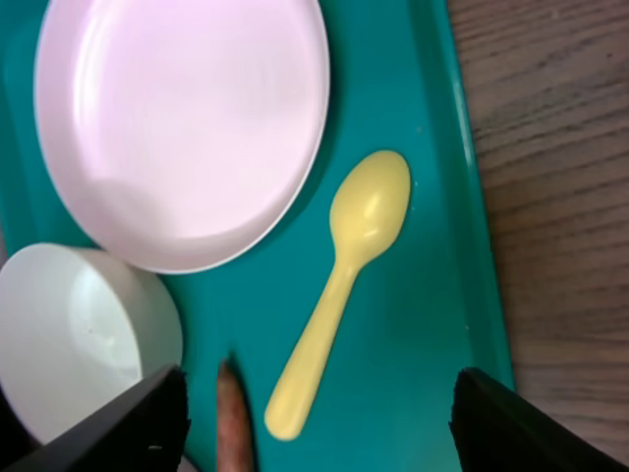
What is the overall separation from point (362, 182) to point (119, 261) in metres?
0.141

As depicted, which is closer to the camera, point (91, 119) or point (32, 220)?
point (91, 119)

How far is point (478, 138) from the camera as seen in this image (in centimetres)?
18.2

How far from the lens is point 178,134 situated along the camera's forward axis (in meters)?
0.231

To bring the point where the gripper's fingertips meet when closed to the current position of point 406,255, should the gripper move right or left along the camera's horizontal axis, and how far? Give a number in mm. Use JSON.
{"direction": "right", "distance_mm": 42}

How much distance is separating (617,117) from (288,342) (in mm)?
177

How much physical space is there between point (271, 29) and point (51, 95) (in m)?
0.145

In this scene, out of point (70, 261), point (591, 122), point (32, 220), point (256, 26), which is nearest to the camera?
point (591, 122)

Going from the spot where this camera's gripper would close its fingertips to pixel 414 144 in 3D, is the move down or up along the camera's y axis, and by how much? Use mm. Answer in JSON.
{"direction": "up", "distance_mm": 75}

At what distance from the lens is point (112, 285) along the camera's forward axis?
0.211 metres

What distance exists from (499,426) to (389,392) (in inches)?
5.57

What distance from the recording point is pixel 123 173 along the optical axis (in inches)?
9.73

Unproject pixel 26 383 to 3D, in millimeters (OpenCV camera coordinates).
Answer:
(-171, 87, 252)

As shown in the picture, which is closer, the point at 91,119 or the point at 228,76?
the point at 228,76

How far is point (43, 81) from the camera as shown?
0.248 metres

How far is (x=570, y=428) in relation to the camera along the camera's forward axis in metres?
0.181

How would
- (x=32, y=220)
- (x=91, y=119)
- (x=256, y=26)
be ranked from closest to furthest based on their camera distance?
(x=256, y=26) → (x=91, y=119) → (x=32, y=220)

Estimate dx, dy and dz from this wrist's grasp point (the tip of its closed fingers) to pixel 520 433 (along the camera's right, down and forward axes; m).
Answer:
(0.031, -0.004, -0.030)

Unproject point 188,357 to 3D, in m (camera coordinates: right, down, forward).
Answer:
(-0.074, 0.071, 0.250)

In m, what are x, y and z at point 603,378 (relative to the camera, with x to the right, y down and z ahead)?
(0.120, 0.059, 0.174)

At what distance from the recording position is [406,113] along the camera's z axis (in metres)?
0.189

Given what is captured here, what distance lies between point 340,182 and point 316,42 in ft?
0.207

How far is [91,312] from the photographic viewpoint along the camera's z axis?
26.1 cm

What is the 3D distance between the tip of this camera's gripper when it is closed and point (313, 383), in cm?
12.7

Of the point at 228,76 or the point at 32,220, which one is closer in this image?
the point at 228,76

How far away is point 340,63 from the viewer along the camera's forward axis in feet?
0.650

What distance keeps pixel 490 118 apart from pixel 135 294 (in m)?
0.189
